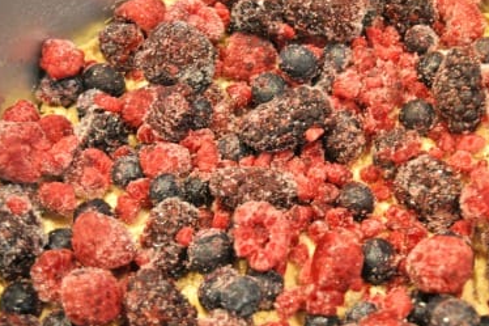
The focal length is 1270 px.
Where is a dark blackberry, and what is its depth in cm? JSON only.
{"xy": [285, 119], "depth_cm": 42.7}
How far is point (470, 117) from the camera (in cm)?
43.7
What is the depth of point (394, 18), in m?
0.475
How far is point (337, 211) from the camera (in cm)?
42.2
